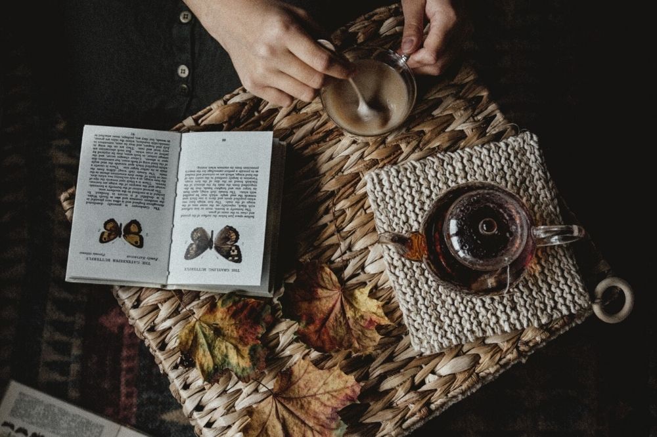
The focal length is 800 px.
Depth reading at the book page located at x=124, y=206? 76.7 cm.
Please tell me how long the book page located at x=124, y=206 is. 14.8 cm.
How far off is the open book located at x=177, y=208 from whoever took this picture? The open book located at x=177, y=208 sits about 77.1 cm away.
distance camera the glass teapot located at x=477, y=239 Roughly 68.2 cm.
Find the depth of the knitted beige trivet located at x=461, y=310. 72.6 cm from the camera.
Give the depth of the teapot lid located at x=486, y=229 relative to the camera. It's 68.3 cm away.
